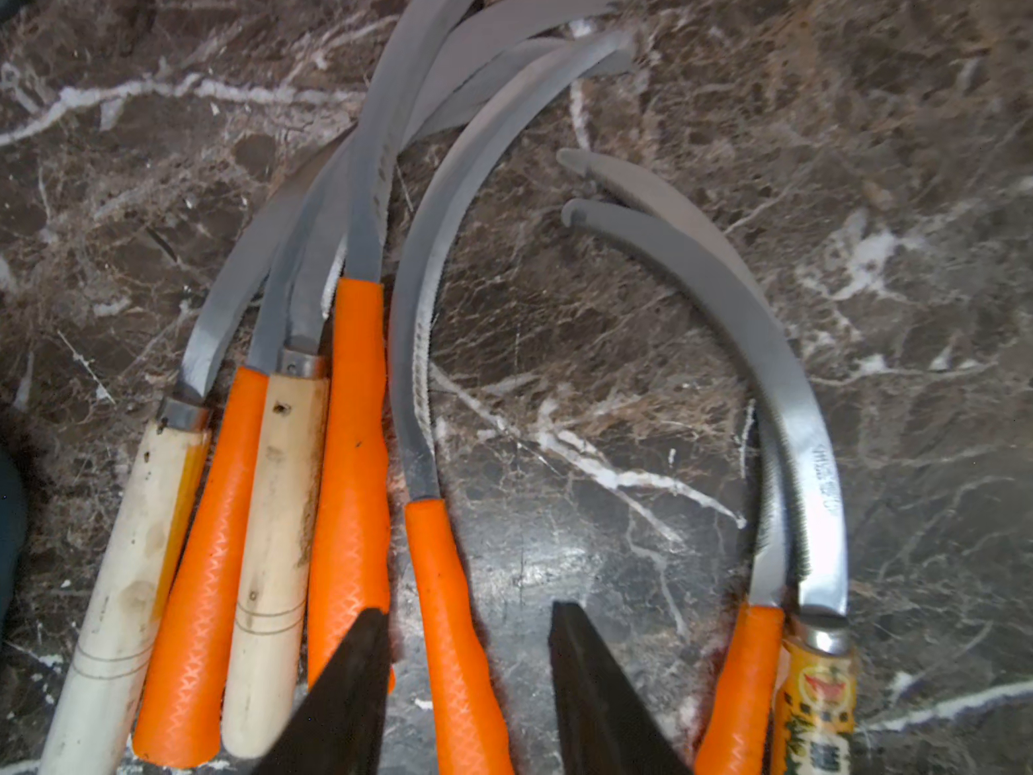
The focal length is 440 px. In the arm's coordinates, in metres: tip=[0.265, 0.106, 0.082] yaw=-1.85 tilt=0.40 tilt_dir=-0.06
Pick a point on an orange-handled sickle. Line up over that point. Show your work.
Orange-handled sickle: at (747, 734)
Where the gripper would land: (491, 501)
Offset right in the image ≈ 0.093 m
Offset up in the image ≈ -0.072 m
Image right, in the arm's axes = (cos(yaw), sin(yaw)) = (cos(-1.85), sin(-1.85)) = (-0.276, -0.961)
Image up, in the arm's axes = (-sin(yaw), cos(yaw)) = (0.961, -0.276)
Move = offset right · image right + offset up · image up = 0.093 · (-0.276, -0.961) + (-0.072) · (0.961, -0.276) = (-0.095, -0.070) m
Goal = tip + move = (0.265, 0.106) + (-0.095, -0.070) = (0.170, 0.036) m
Distance to move = √((-0.095)² + (-0.070)²) = 0.118 m
Lined up before the move (within 0.02 m)? 0.118 ≥ 0.02, so no
